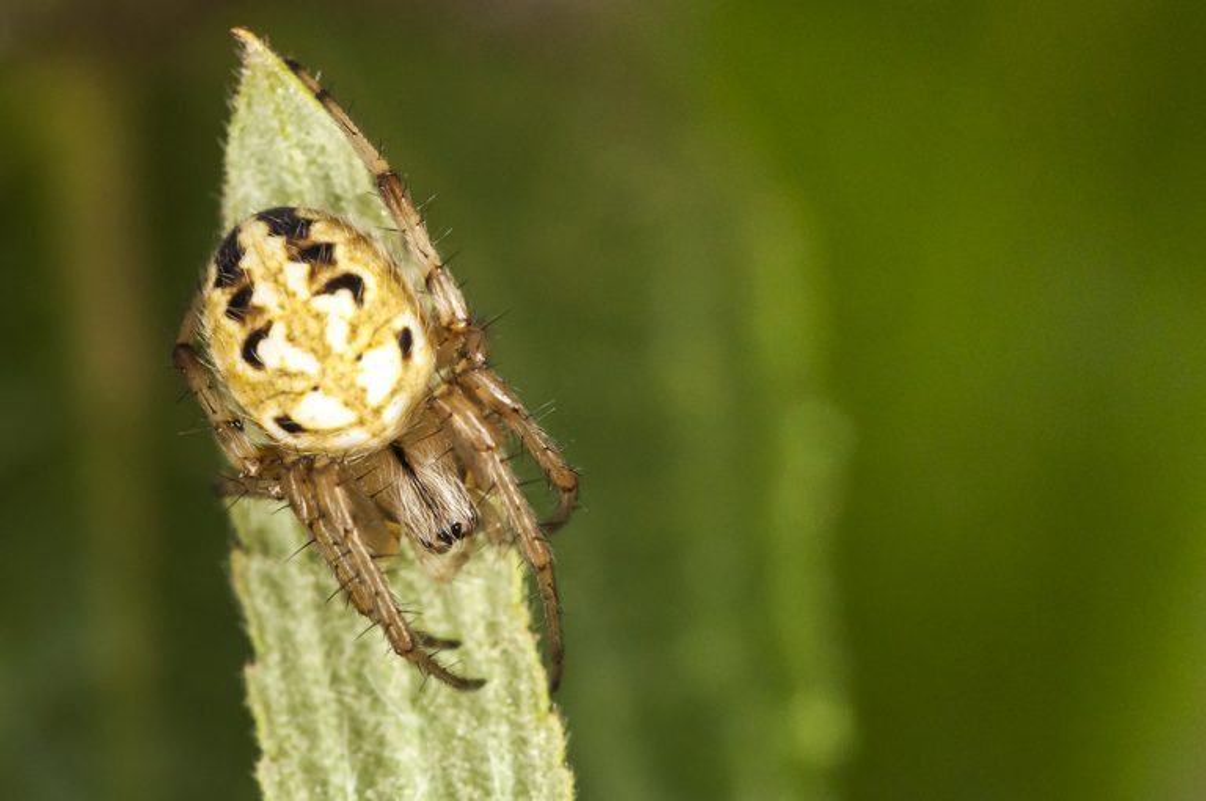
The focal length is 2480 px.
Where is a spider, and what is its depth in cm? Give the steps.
Location: (366, 401)
Edges: (234, 33), (555, 688)
Size in pixels = √((555 − 234)² + (688 − 33)²) = 729 px
Actual size ≈ 1.7 cm
Distance from the camera = focal length × actual size ÷ size in pixels = 2480 × 1.7 ÷ 729 = 5.8 cm
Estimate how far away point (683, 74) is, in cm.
6.9
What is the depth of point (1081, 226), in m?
0.068
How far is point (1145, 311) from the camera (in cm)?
6.8
